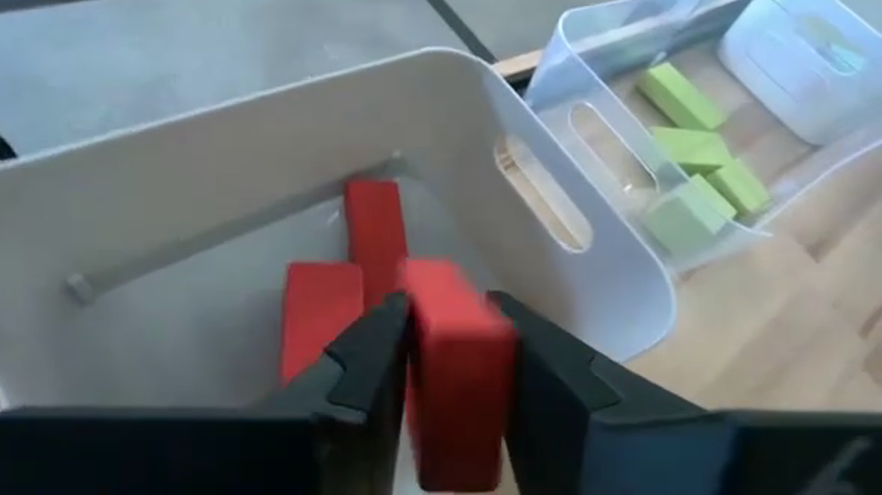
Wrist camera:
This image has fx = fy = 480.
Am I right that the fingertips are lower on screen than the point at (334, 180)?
Yes.
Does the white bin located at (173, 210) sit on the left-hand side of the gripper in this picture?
yes
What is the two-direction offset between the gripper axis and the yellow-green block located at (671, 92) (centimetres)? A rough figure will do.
The sideways and vertical offset from the gripper's axis to the yellow-green block located at (671, 92) is 17 centimetres to the right and 3 centimetres up.
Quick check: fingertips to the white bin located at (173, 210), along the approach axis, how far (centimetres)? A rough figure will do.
The along-axis distance from the fingertips to the white bin located at (173, 210) works out to 7 centimetres.
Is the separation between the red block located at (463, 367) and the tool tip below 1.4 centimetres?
no
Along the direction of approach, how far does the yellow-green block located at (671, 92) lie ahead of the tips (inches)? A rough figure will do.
Along the gripper's pointing direction, the yellow-green block located at (671, 92) lies ahead of the fingertips by 10 inches.
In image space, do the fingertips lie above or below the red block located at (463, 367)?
The fingertips appear above the red block located at (463, 367) in the picture.
